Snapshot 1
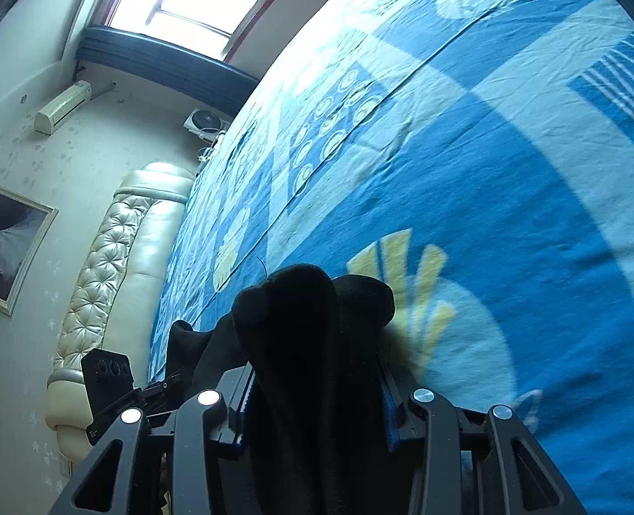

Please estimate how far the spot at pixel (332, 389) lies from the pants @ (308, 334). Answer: Approximately 2.0 centimeters
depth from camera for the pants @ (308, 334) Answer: Approximately 8.6 centimeters
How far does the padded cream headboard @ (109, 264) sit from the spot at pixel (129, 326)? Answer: Approximately 41.1 centimeters
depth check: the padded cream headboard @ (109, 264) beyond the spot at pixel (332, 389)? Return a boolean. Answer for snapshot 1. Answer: True
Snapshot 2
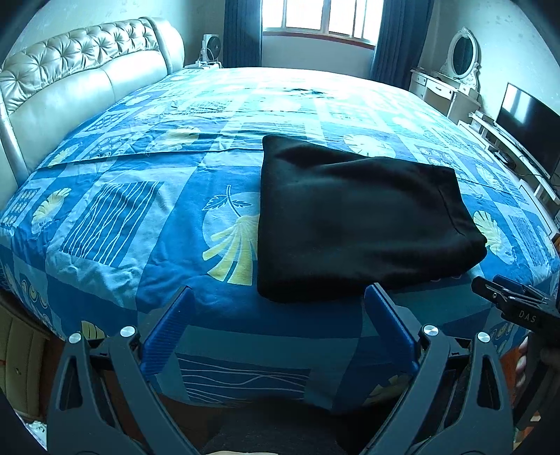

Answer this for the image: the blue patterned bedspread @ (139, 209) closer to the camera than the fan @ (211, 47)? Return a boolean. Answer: True
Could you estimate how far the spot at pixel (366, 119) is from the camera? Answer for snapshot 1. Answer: Approximately 20.0 centimeters
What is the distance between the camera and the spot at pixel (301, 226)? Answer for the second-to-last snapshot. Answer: Approximately 22.5 centimeters
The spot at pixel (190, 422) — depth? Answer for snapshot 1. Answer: Approximately 6.1 centimeters
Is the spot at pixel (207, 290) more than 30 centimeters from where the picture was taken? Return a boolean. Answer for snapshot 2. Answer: False
